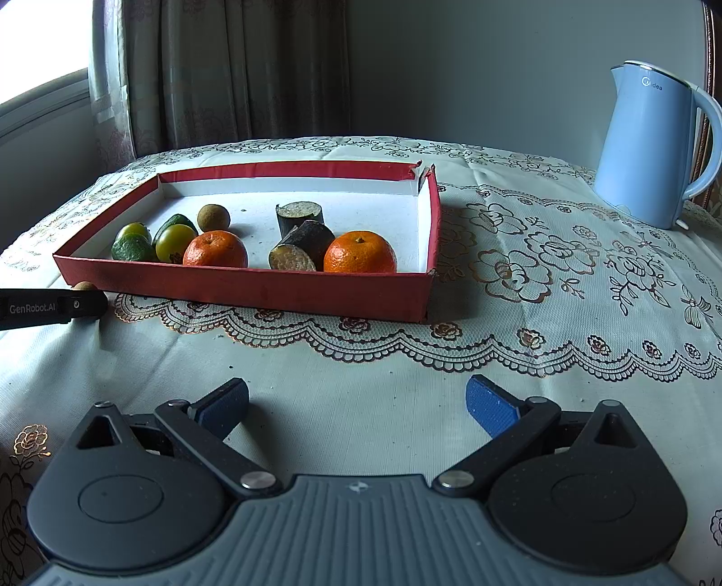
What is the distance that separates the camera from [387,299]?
18.0cm

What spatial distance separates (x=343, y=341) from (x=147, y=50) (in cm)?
82.1

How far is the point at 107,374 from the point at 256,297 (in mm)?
105

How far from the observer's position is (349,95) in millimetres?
1120

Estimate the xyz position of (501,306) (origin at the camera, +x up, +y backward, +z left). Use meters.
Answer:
(-0.004, -0.199, -0.090)

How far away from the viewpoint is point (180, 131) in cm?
65.4

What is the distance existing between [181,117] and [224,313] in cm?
70.7

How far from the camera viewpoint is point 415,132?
1.084m

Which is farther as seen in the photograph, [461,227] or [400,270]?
[461,227]

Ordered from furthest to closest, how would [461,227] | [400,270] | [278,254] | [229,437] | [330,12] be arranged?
[330,12]
[461,227]
[400,270]
[278,254]
[229,437]

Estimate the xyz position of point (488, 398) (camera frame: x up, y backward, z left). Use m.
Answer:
(-0.035, -0.109, -0.046)

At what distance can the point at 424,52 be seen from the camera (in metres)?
0.894

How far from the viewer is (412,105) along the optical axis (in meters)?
1.032

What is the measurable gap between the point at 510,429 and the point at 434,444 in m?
0.067

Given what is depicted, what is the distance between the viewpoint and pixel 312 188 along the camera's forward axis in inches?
13.00

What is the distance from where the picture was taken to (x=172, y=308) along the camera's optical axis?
0.201 meters

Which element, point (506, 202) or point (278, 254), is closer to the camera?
point (278, 254)

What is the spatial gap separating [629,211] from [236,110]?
0.925 meters

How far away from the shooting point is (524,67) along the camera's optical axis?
2.468ft

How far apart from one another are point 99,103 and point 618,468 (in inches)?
39.32

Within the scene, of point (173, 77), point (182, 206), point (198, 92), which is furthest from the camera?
point (198, 92)

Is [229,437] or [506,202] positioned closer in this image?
[229,437]

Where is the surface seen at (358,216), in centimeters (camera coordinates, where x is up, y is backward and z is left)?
(7.4, -29.2, -0.1)
